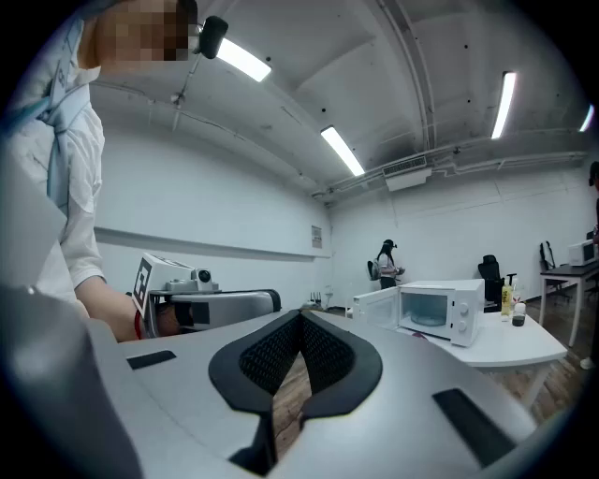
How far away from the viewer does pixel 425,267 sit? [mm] roughly 2357 millimeters
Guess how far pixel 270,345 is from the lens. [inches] roughly 2.8 inches
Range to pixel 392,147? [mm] roughly 2281 millimeters
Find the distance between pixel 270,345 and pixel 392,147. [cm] roughly 354.6 centimeters
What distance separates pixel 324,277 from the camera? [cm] roughly 357.3 centimeters
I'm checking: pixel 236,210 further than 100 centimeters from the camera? yep
